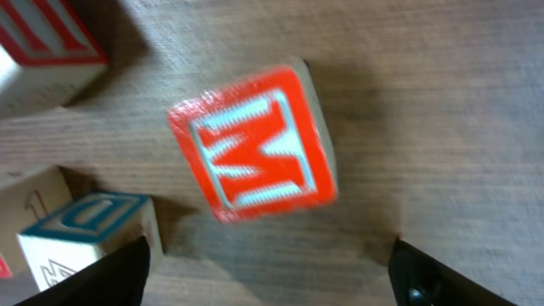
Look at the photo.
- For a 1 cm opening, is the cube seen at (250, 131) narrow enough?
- no
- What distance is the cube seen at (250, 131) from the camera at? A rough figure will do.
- 6 cm
